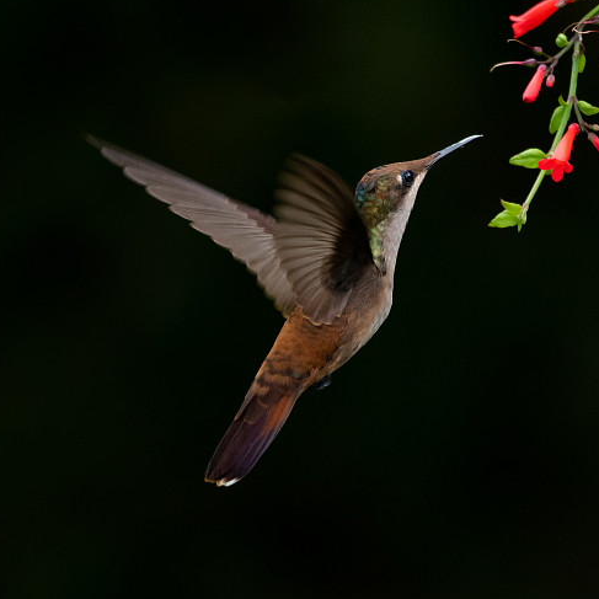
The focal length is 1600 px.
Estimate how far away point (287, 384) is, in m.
0.336
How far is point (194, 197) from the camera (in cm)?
31.5
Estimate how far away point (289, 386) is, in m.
0.336
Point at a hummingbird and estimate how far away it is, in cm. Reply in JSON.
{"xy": [299, 276], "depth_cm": 29.3}
